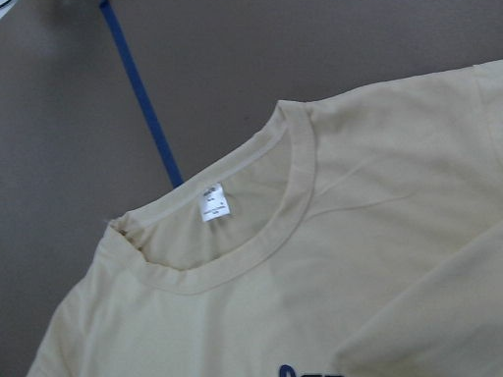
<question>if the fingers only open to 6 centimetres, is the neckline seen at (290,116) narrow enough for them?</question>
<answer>No.</answer>
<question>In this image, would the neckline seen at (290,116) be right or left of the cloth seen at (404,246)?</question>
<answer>Left.</answer>
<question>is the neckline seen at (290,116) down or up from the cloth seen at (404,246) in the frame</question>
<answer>Up.</answer>
